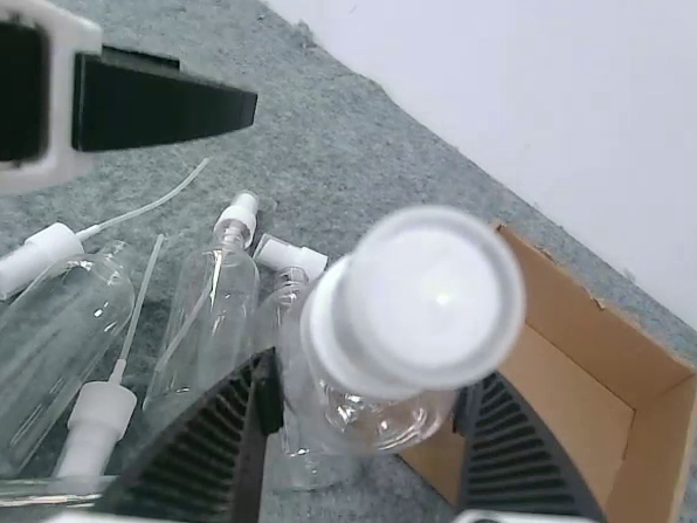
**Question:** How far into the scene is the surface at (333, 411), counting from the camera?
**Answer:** ~0.115 m

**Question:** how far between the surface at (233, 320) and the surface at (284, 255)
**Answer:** ~0.050 m

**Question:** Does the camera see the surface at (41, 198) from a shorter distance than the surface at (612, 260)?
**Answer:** yes

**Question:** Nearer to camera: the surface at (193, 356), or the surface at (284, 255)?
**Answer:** the surface at (193, 356)

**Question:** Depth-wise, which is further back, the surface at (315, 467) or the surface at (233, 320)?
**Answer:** the surface at (233, 320)

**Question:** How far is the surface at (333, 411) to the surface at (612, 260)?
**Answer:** ~0.415 m

